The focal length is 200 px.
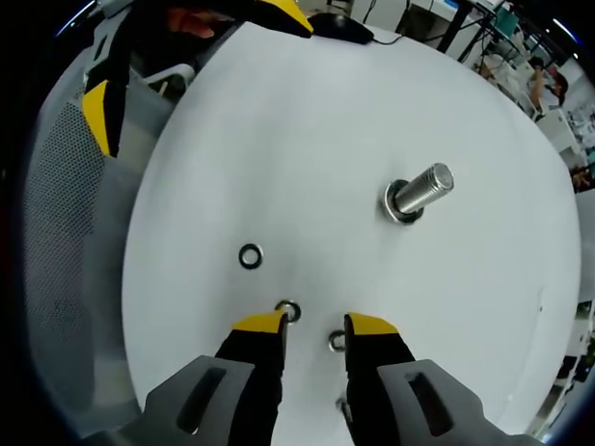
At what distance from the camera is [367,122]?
0.174m

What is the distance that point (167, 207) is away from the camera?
0.158 m

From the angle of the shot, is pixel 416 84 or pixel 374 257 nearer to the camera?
pixel 374 257

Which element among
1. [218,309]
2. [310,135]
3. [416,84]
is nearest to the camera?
[218,309]

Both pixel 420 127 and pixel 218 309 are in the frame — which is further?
pixel 420 127

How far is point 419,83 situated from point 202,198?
301 mm

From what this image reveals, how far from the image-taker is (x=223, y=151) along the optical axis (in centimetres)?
16.8

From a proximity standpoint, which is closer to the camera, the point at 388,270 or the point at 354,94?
the point at 388,270

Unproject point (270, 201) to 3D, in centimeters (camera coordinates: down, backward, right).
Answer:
(-1.6, -15.8, -2.1)

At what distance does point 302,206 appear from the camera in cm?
15.7

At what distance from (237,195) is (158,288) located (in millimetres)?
111

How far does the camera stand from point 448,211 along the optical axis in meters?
0.155

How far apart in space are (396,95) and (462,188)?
129 mm

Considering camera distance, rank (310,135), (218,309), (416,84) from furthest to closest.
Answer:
(416,84) → (310,135) → (218,309)

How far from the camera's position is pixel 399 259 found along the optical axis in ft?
0.484

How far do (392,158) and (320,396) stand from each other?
0.720 ft

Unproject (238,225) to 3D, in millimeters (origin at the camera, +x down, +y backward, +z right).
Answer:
(2, -154, -46)

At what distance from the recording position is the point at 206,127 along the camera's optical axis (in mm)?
174

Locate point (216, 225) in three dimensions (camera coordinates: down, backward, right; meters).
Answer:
(0.002, -0.154, -0.065)

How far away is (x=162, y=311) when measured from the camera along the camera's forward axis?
13.9cm

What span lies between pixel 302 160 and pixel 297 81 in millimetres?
106

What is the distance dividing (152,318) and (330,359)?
0.160 metres

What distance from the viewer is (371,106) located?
0.179 meters
